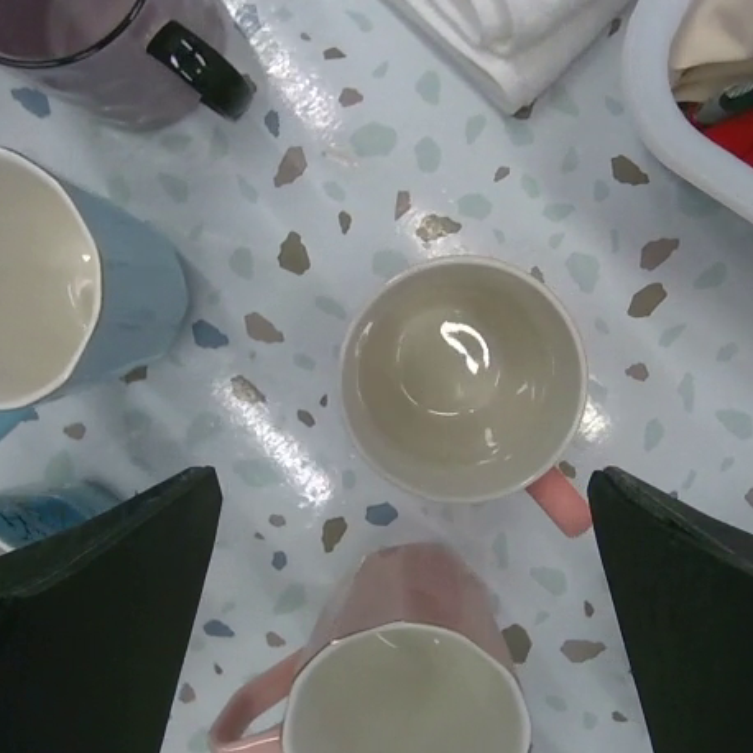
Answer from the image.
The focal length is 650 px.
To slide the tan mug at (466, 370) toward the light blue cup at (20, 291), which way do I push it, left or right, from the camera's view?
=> left
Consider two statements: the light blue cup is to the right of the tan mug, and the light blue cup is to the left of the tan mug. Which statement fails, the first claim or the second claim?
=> the first claim
